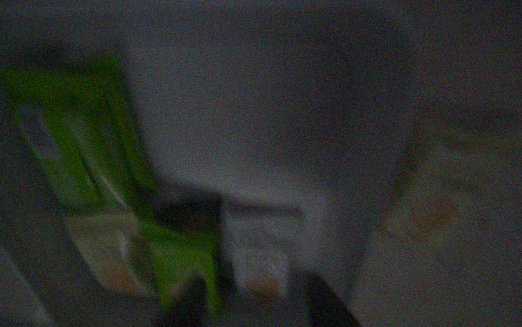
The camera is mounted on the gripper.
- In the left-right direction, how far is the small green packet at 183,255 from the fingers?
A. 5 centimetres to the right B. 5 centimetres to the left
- B.
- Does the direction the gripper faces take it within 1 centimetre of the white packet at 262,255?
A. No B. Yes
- A.
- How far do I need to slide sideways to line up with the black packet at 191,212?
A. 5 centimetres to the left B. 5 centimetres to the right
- A.
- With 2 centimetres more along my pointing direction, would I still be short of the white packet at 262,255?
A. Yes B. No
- A.
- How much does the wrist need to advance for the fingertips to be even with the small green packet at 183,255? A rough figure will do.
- 2 centimetres
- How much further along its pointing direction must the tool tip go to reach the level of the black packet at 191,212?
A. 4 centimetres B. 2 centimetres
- A.
